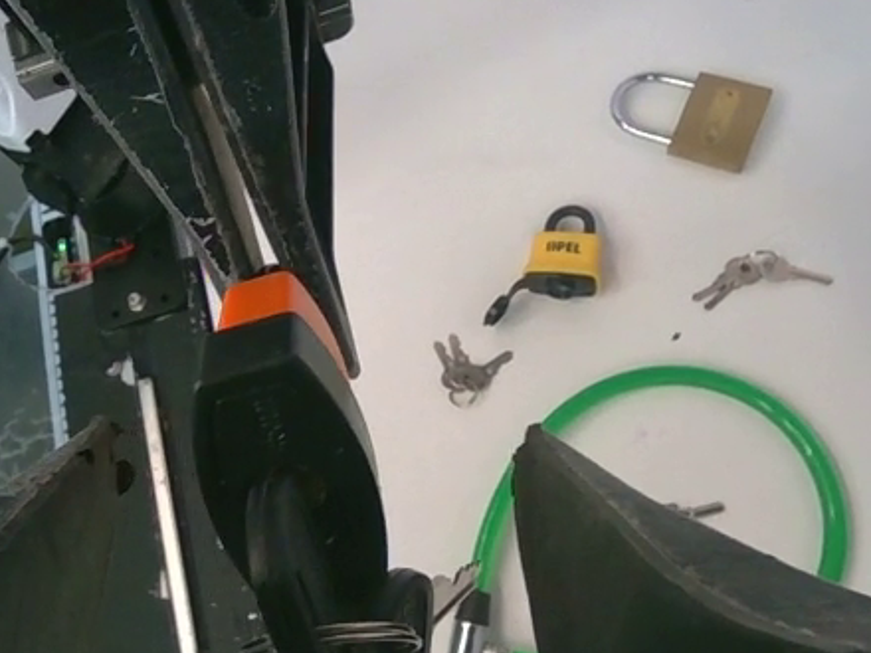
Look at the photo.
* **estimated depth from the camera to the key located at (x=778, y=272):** 55 centimeters
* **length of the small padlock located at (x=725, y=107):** 10 centimeters
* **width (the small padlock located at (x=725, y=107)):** 6 centimeters
